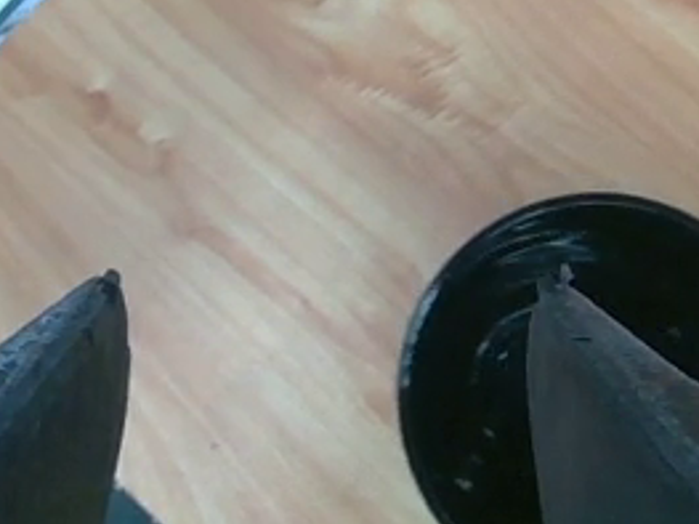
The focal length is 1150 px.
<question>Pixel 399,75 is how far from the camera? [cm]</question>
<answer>38.7cm.</answer>
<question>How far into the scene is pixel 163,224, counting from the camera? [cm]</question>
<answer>38.9cm.</answer>
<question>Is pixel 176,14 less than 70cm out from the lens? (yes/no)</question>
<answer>Yes.</answer>
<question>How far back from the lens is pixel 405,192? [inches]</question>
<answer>15.2in.</answer>
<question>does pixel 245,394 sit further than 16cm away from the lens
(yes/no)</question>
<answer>Yes.</answer>
